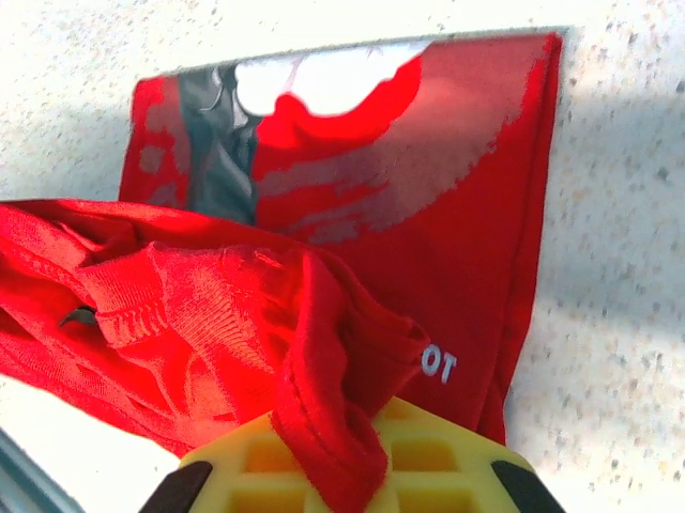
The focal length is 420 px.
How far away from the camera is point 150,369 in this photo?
0.12 m

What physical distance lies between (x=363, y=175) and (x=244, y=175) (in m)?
0.06

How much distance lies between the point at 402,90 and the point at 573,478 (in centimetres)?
16.2

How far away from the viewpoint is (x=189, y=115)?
0.757 feet

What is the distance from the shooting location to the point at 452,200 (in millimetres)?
163

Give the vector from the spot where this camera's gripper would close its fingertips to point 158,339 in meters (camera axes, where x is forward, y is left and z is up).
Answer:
(0.019, 0.051, 0.013)

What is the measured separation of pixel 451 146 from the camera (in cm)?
16.3

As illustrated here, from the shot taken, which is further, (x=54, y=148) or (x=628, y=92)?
(x=54, y=148)

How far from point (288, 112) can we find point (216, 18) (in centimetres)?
12.3

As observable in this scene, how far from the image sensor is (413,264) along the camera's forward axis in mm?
161

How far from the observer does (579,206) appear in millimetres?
158

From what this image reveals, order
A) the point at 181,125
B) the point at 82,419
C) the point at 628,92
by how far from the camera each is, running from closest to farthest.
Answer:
the point at 628,92 < the point at 181,125 < the point at 82,419

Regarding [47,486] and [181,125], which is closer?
[181,125]

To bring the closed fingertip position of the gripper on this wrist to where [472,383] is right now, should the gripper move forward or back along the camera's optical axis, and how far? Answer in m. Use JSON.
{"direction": "forward", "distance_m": 0.047}

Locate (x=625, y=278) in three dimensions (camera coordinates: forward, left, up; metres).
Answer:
(0.150, -0.102, -0.006)

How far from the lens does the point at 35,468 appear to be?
1.065 feet

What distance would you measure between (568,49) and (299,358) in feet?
0.55

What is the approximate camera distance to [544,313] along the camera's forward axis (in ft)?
0.53

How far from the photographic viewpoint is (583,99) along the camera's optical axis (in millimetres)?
159

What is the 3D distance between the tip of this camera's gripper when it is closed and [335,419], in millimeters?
35

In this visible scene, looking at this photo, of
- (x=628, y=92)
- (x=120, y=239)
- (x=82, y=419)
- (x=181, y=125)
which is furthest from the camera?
(x=82, y=419)

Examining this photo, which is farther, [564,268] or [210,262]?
[564,268]

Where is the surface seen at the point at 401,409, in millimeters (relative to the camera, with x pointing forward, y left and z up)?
(81, -11, -29)

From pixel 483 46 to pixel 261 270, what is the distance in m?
0.13

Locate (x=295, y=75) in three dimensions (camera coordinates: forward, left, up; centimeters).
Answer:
(19.0, 2.2, 8.5)

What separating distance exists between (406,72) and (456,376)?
0.12 m

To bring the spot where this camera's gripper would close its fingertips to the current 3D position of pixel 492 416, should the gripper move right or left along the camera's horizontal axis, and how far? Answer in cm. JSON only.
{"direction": "right", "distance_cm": 5.3}
